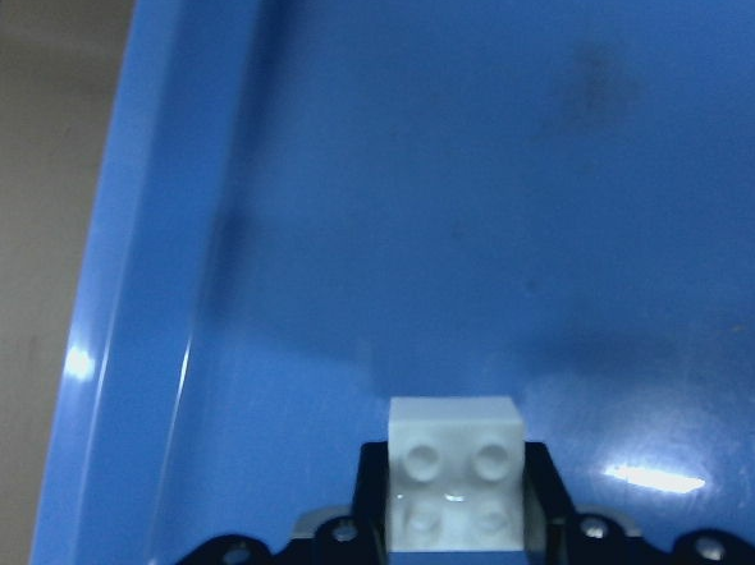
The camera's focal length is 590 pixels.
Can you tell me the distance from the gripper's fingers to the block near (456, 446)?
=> 22 millimetres
